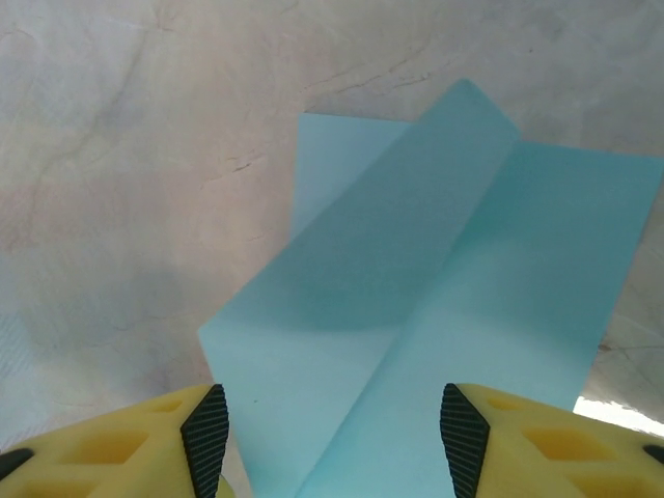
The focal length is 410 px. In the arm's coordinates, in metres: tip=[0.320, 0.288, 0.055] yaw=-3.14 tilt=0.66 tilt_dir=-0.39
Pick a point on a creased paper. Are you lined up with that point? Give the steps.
Creased paper: at (436, 291)
Where the gripper would land if lowered straight down: (411, 339)
Gap right in the image ≈ 0.007 m
Gap up in the image ≈ 0.017 m
Image right, in the arm's axes = (cos(yaw), sin(yaw)) = (cos(-3.14), sin(-3.14)) = (-1.000, -0.002)
Image up, in the arm's axes = (-sin(yaw), cos(yaw)) = (0.002, -1.000)
Move = gap right × image right + gap up × image up = 0.007 × (-1.000, -0.002) + 0.017 × (0.002, -1.000) = (-0.007, -0.017) m
Target = tip + move = (0.320, 0.288) + (-0.007, -0.017) = (0.313, 0.271) m
Distance to move = √((-0.007)² + (-0.017)²) = 0.018 m
Lined up (within 0.02 m)? 0.018 < 0.02, so yes
